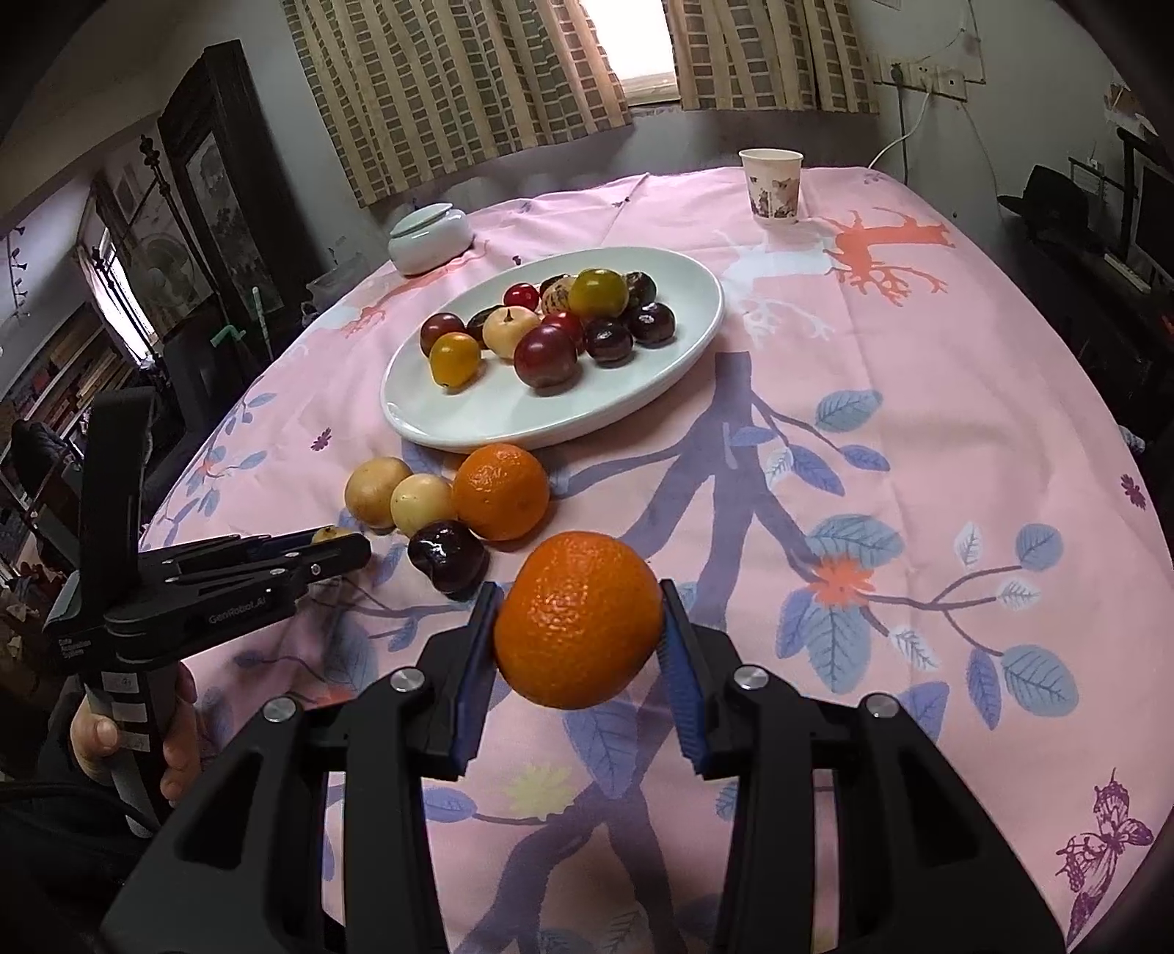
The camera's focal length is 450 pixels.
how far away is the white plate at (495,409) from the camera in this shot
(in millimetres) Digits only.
293
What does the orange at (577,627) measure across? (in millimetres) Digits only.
36
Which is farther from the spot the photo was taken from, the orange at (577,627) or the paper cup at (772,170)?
paper cup
